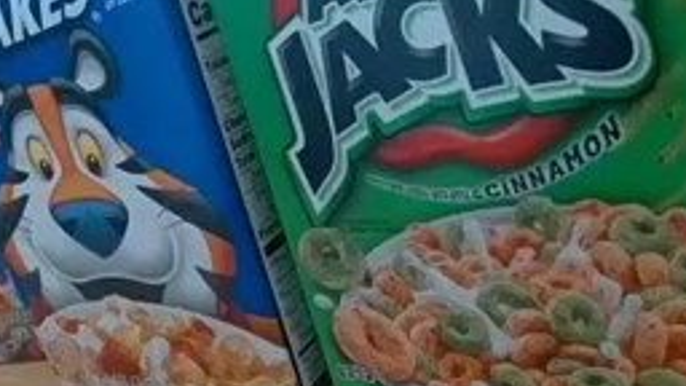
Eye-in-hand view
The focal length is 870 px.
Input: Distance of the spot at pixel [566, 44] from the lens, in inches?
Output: Around 4.4 inches.
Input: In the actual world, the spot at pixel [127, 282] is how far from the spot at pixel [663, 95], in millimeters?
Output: I get 111 millimeters.
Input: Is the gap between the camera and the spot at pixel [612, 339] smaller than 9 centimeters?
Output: no
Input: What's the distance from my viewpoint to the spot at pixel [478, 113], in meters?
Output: It's about 0.122 meters away.
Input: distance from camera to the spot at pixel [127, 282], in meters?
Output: Somewhere near 0.177 meters.
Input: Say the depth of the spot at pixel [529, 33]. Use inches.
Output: About 4.5 inches from the camera.
